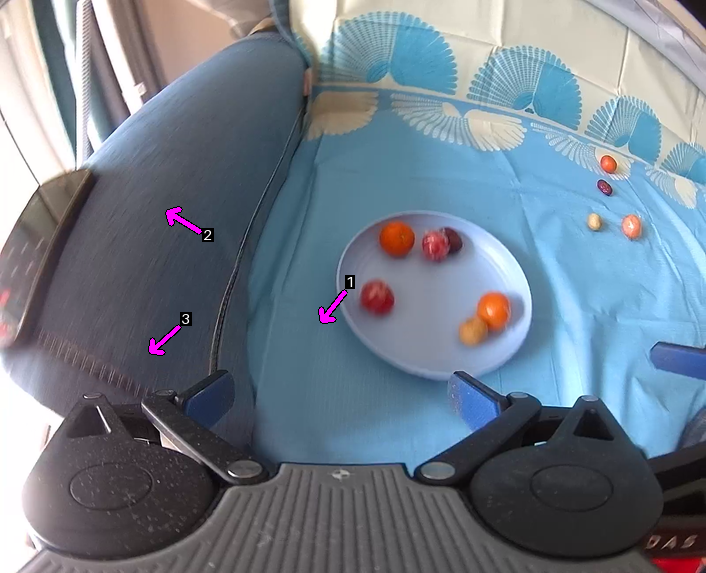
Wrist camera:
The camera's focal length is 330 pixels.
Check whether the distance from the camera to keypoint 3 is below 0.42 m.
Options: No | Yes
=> Yes
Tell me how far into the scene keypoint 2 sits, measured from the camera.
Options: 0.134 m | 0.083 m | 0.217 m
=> 0.217 m
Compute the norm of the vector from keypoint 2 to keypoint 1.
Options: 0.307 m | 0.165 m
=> 0.165 m
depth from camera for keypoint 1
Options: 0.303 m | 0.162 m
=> 0.303 m
